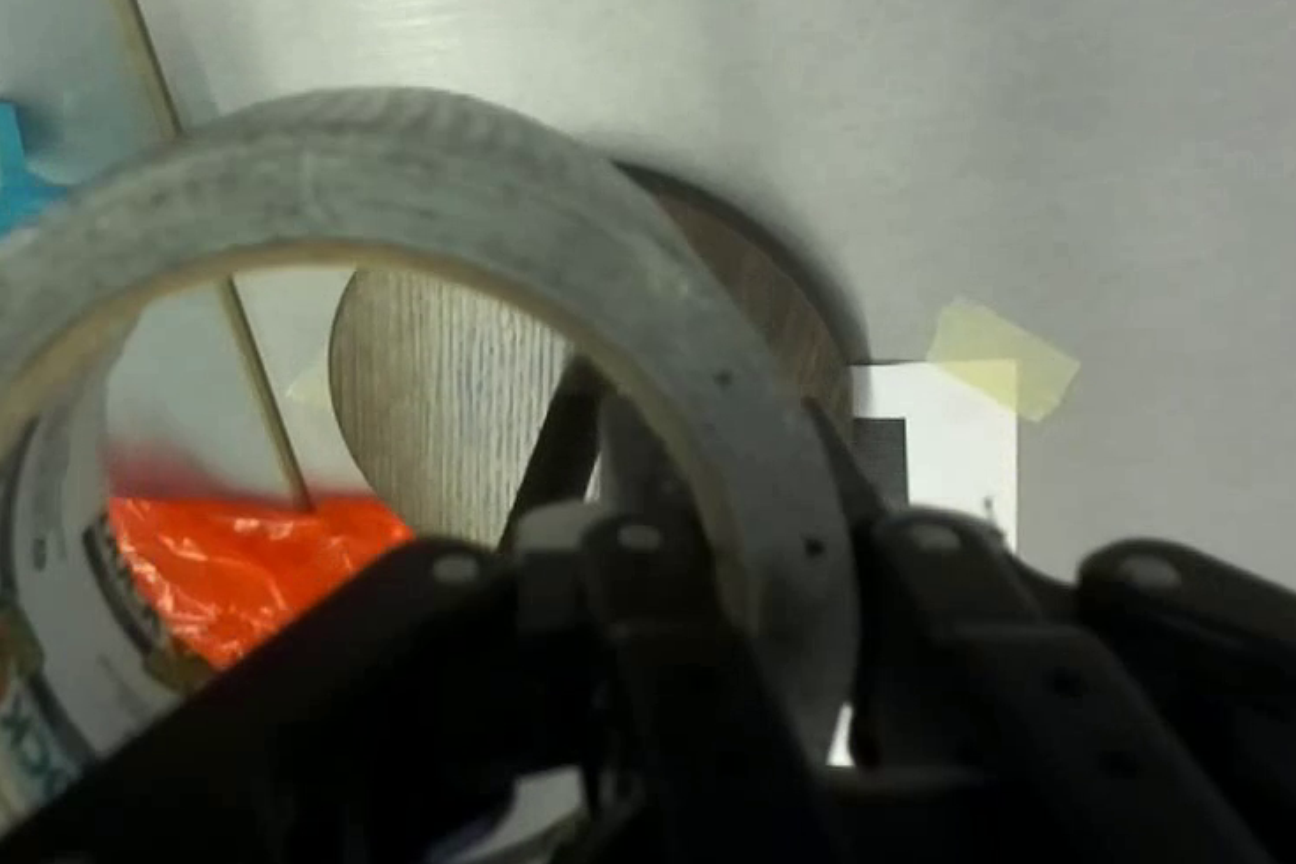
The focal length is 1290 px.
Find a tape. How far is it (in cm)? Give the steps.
Pixel: (983, 351)
Endpoints: (937, 321), (1064, 397)
Size in pixels = √((1064 − 937)² + (397 − 321)²) = 148 px
True size ≈ 4.5 cm
Distance = focal length × true size ÷ size in pixels = 1290 × 4.5 ÷ 148 = 39.2 cm
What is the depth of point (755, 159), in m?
0.367
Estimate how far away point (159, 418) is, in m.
0.478
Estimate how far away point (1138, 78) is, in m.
0.328
